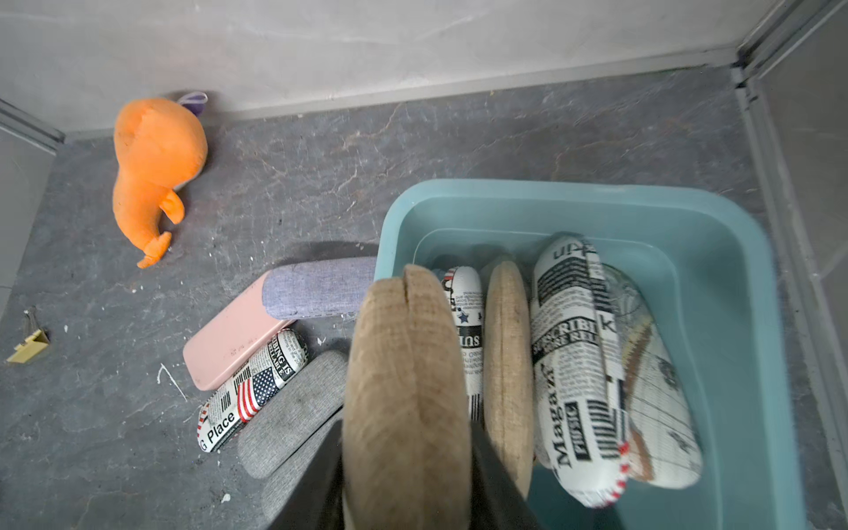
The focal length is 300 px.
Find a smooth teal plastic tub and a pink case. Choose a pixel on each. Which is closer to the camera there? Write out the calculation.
Smooth teal plastic tub: at (690, 247), depth ≈ 19.6 cm
Pink case: at (243, 328), depth ≈ 37.7 cm
Comparison: 19.6 < 37.7
Answer: smooth teal plastic tub
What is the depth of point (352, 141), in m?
0.446
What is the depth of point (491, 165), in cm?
39.5
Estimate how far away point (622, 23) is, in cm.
36.2
